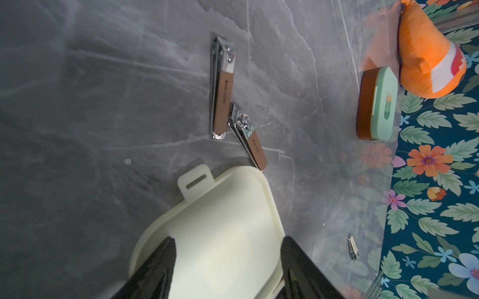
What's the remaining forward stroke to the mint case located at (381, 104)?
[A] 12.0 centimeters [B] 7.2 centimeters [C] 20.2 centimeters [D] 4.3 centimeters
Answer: [C] 20.2 centimeters
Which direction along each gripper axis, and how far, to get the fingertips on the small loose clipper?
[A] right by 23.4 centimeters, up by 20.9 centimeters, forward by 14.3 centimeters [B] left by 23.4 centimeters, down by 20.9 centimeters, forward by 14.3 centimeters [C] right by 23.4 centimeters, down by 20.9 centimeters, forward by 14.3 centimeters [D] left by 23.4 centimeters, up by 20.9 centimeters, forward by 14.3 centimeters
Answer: [C] right by 23.4 centimeters, down by 20.9 centimeters, forward by 14.3 centimeters
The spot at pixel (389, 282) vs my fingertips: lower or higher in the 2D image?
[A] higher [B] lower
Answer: [B] lower
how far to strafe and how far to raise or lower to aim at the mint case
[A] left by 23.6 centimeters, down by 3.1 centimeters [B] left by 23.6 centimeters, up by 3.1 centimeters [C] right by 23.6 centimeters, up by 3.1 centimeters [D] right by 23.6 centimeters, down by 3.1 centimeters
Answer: [C] right by 23.6 centimeters, up by 3.1 centimeters
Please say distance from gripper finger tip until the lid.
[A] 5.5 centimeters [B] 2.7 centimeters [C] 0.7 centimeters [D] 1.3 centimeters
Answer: [B] 2.7 centimeters
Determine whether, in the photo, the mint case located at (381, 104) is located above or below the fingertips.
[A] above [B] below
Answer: [A] above
